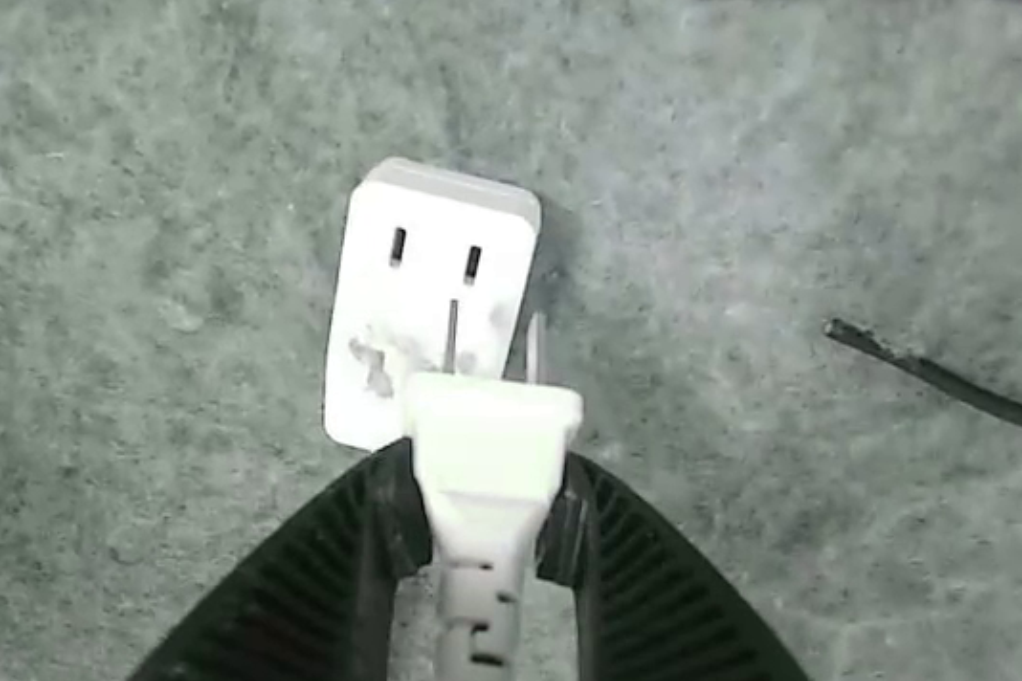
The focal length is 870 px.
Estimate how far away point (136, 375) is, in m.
0.177
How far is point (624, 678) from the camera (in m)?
0.089
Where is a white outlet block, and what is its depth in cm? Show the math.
Location: (437, 236)
Edges: (337, 294), (511, 332)
Apparent size = sqrt((511 - 337)^2 + (332 - 294)^2) = 178 px
Real size ≈ 3.0 cm
Depth = focal length * real size / apparent size = 870 * 3.0 / 178 = 14.7 cm
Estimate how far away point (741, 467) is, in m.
0.178
